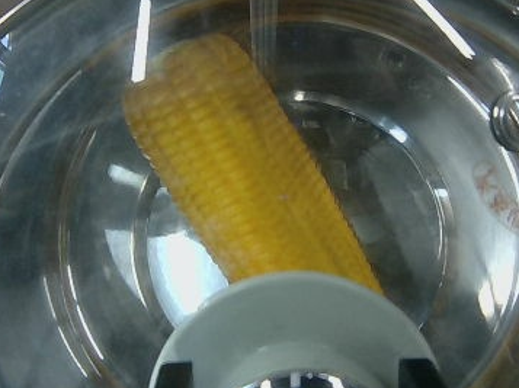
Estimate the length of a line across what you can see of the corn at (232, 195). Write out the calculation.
Physical size ≈ 4.9 cm
Edges: (189, 222), (307, 150)
Apparent size = √((307 − 189)² + (222 − 150)²) = 138 px
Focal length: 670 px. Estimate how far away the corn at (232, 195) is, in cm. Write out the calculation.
Depth = focal length × physical size ÷ apparent size = 670 × 4.9 ÷ 138 = 23.8 cm
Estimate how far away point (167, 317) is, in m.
0.29
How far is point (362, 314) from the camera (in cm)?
15.6
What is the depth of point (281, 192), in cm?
23.1
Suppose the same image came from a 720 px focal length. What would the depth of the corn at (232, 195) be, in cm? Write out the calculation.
Depth = focal length × physical size ÷ apparent size = 720 × 4.9 ÷ 138 = 25.6 cm
